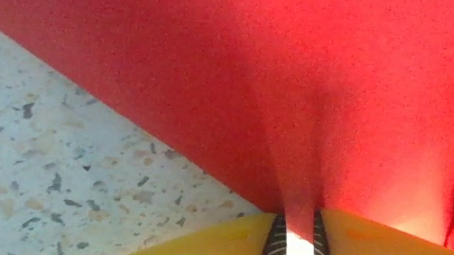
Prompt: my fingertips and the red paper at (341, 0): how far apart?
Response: 5.0 cm away.

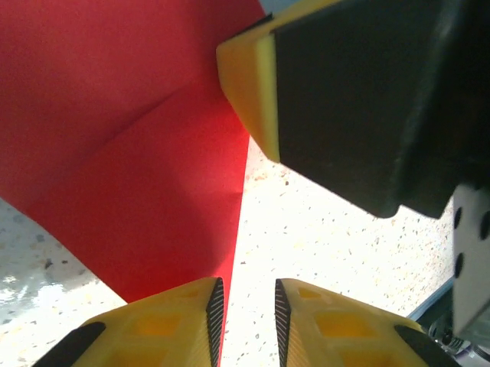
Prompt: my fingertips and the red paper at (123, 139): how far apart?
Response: 6.2 cm away.

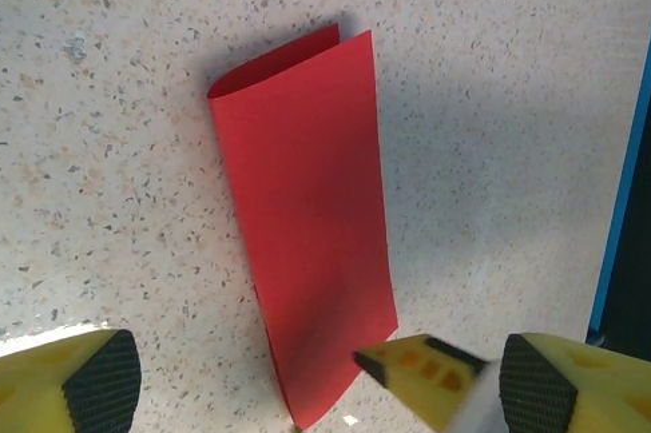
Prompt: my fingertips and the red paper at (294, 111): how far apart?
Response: 15.7 cm away.

